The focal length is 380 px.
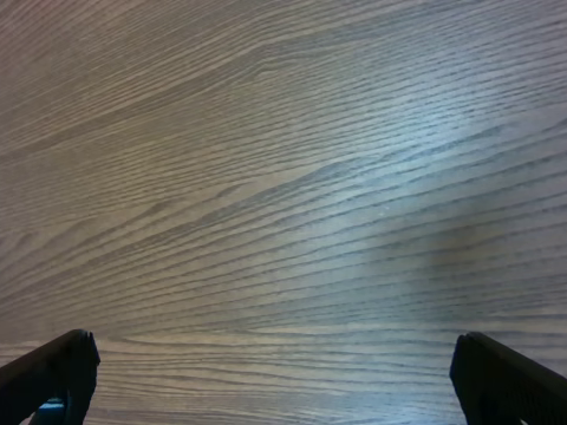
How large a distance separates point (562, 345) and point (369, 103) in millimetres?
199

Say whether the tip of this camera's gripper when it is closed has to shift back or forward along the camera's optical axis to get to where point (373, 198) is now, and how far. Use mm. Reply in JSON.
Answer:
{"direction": "forward", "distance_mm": 181}

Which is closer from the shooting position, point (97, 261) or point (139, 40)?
point (139, 40)

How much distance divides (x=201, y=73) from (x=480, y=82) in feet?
0.691

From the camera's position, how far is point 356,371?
28.8 centimetres

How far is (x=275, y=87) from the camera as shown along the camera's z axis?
0.296 m

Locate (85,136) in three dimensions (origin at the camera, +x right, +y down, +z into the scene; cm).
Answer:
(-19.4, -7.5, 36.8)

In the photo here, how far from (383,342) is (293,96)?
0.640ft

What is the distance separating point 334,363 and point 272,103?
0.206m

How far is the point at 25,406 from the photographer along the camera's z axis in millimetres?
68

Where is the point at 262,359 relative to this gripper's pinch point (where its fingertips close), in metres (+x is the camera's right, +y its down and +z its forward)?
(-0.015, 0.087, 0.221)

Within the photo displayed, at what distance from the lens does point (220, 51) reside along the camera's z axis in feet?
1.022

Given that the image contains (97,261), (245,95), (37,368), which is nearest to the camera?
(37,368)

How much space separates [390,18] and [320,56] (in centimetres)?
5.3

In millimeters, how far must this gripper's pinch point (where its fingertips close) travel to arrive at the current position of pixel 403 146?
208

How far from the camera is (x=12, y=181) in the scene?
1.344ft

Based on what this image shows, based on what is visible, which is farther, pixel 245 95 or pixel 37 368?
pixel 245 95

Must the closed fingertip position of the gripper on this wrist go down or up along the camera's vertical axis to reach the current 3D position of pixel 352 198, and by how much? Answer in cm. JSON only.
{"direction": "up", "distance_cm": 4.4}

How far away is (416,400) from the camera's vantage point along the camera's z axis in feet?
0.901

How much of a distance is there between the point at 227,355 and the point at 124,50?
0.950 feet

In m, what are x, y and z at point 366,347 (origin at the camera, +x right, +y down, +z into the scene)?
(0.061, 0.100, 0.285)

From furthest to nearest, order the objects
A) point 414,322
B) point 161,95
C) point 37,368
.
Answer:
point 161,95, point 414,322, point 37,368

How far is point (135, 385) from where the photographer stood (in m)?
0.365

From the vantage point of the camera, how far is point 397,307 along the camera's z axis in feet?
0.902

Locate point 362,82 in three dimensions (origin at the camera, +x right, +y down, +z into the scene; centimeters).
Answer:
(5.6, -9.3, 27.4)

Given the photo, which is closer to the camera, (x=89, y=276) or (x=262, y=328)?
(x=262, y=328)

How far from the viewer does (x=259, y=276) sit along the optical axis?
31.2 cm
